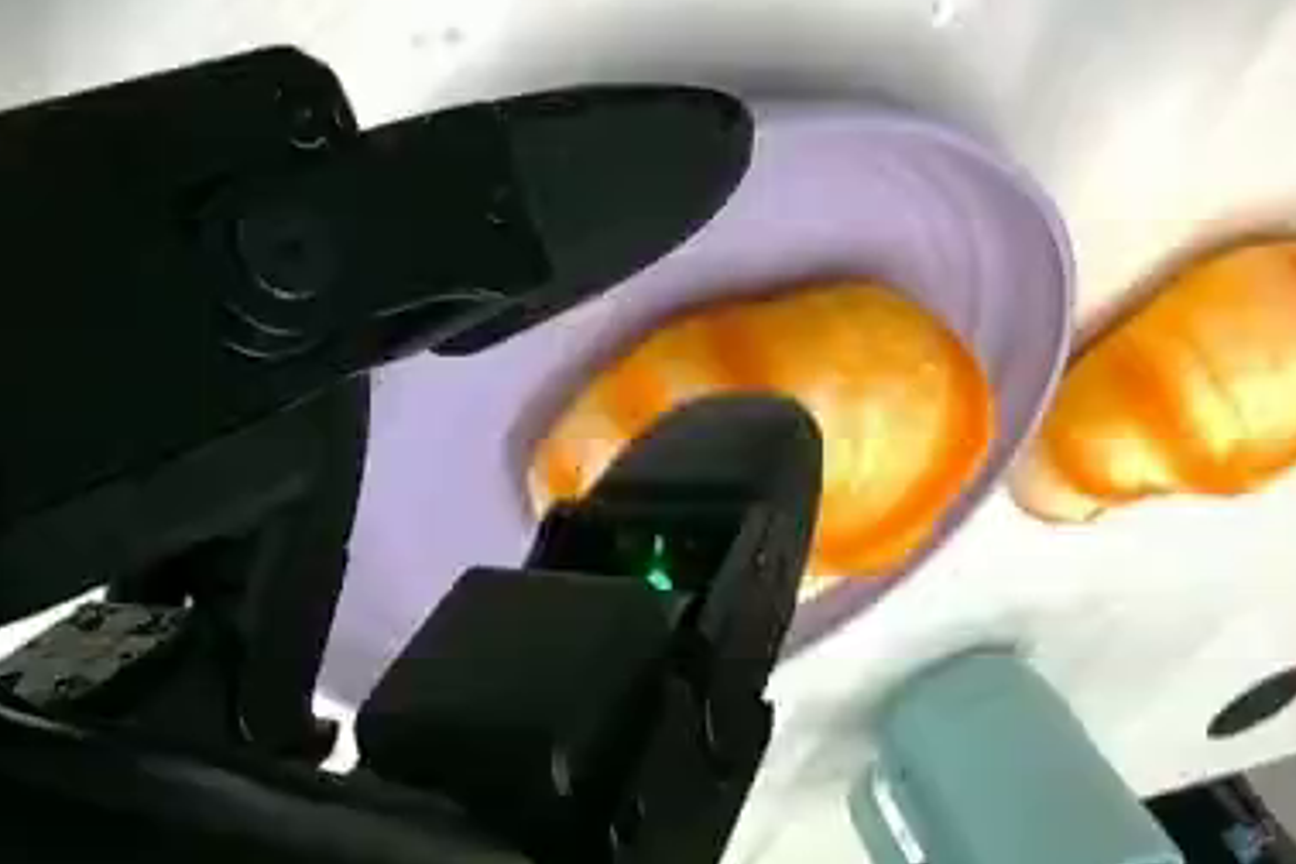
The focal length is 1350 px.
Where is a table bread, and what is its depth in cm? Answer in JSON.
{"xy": [1215, 378], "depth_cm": 33.4}
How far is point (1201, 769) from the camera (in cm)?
69.2
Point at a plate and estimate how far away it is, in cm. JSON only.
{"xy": [989, 241], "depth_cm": 29.5}
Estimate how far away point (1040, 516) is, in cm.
38.6
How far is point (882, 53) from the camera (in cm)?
26.0
